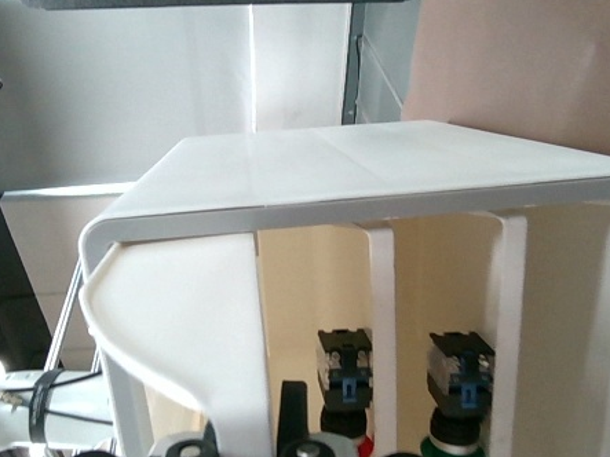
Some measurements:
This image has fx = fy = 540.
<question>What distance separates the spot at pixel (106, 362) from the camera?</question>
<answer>24.1 cm</answer>
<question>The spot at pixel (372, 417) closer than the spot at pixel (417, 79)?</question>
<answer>yes</answer>
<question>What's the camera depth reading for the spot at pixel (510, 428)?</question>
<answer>29.4 cm</answer>
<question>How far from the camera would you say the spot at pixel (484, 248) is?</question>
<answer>29.0 cm</answer>
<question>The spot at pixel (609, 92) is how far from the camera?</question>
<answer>32.6 cm</answer>
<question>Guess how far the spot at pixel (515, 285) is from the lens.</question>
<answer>27.2 cm</answer>
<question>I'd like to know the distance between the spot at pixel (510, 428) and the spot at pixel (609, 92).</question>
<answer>20.9 cm</answer>
